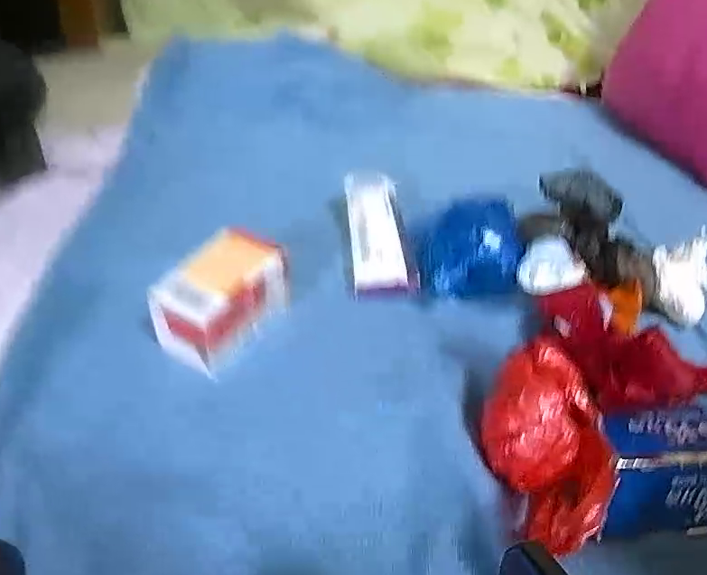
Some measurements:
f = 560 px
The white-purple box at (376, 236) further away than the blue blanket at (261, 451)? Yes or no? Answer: Yes
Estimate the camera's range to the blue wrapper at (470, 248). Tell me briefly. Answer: The depth is 36.2 centimeters.
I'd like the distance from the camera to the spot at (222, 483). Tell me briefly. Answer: The depth is 26.3 centimeters.
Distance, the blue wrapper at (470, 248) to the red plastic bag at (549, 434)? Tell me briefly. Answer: ~14.1 centimeters
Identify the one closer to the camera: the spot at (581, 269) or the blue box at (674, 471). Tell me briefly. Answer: The blue box at (674, 471) is the nearer one.
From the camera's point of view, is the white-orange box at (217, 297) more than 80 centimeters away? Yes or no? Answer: No
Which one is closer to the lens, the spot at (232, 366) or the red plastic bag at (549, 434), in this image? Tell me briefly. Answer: The red plastic bag at (549, 434), it seems.
